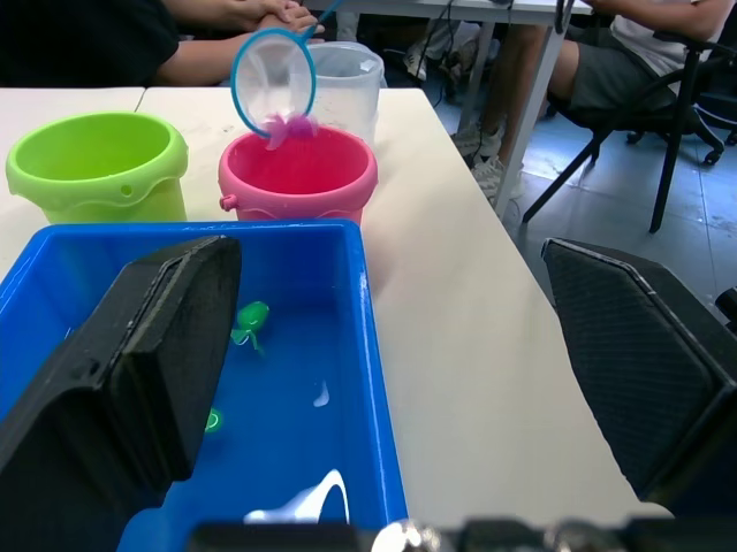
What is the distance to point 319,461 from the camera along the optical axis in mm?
230

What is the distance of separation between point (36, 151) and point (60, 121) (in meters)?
0.031

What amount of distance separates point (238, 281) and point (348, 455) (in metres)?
0.154

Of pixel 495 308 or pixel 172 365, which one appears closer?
pixel 172 365

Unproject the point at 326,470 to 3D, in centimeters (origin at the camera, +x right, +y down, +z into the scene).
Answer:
(-1.9, 9.8, 22.7)

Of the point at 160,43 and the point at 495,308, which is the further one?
the point at 160,43

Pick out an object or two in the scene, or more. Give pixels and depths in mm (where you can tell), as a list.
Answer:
- pink fish (290, 125): 317 mm
- chair (690, 92): 1229 mm
- seated person (219, 15)

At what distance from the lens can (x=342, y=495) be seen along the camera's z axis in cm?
21.7

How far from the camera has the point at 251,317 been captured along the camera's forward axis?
278 mm

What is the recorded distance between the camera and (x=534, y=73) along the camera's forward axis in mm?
1149

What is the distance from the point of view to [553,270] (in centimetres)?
9.6

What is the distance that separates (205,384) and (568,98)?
1462 mm

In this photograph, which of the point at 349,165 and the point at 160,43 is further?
the point at 160,43

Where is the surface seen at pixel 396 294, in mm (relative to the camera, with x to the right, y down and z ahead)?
(24, 14, 345)

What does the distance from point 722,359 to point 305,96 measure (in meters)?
0.300

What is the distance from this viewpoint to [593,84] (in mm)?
1252

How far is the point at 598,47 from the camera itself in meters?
1.254

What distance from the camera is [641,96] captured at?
124.1 cm
